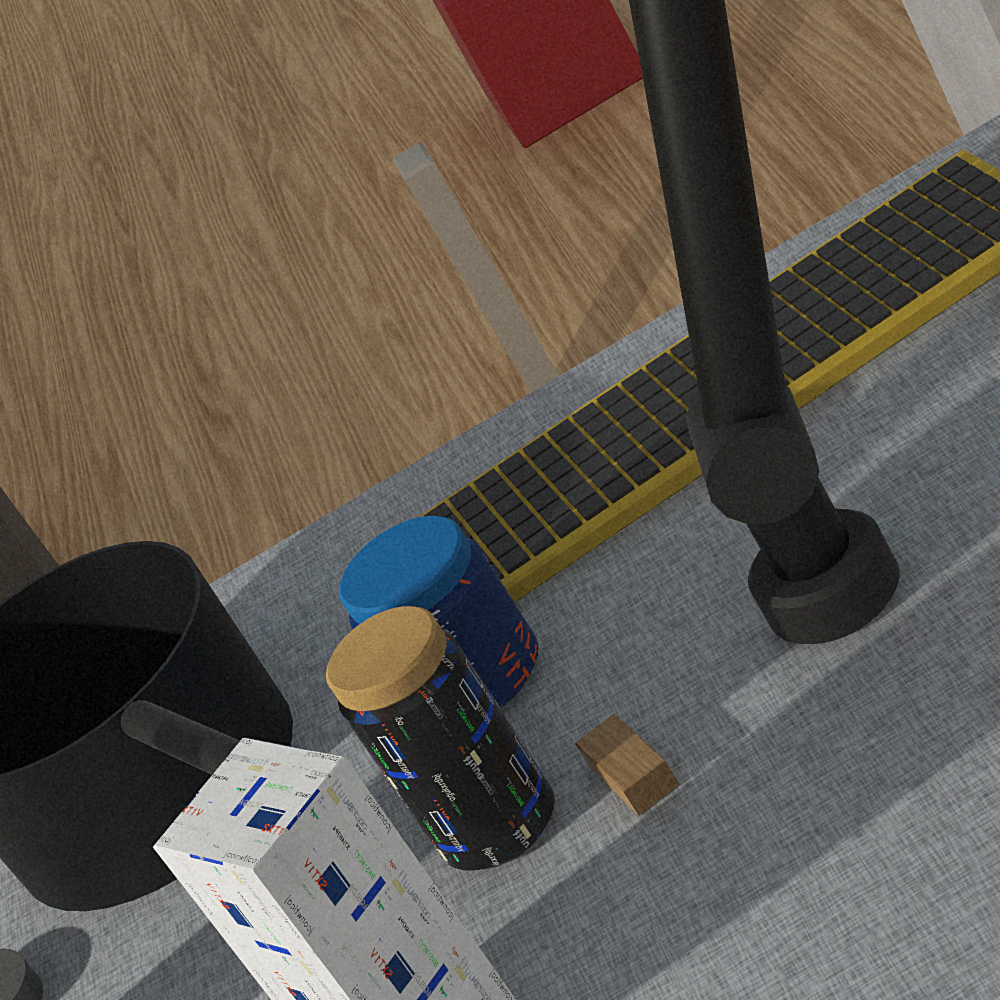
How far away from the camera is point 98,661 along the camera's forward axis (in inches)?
68.39

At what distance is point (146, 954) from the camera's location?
5.095ft

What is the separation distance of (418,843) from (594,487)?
0.28 meters

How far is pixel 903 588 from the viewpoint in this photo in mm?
1482

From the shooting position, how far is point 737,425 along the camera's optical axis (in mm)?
1410

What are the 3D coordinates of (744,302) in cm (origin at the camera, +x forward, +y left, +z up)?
(137.5, -12.3, 9.9)

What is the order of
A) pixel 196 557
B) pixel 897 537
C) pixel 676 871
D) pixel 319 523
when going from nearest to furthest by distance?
pixel 676 871
pixel 897 537
pixel 319 523
pixel 196 557

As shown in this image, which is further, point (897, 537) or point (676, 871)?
point (897, 537)

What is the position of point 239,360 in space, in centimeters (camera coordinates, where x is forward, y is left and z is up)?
(367.2, 34.9, 18.7)

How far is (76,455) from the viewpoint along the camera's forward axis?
368.6cm

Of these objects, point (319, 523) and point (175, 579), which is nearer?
point (175, 579)

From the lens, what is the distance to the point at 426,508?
1.78 m

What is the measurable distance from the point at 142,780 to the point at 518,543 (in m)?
0.28

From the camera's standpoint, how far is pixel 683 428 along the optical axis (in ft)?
5.49

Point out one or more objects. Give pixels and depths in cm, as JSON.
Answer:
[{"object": "pot", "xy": [121, 768], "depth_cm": 155.0}, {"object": "block", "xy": [627, 764], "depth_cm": 144.4}]

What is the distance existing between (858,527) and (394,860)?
344 mm

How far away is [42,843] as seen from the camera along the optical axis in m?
1.58

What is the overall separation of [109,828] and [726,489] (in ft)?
1.37
